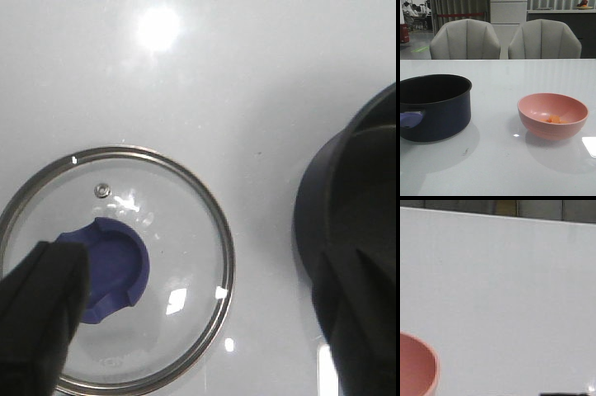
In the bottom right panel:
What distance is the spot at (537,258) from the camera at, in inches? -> about 28.5 inches
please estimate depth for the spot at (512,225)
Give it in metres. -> about 0.865 metres
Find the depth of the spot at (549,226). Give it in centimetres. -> about 86.6 centimetres
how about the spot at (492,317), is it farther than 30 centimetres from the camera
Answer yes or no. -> yes
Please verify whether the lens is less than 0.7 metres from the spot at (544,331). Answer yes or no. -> yes
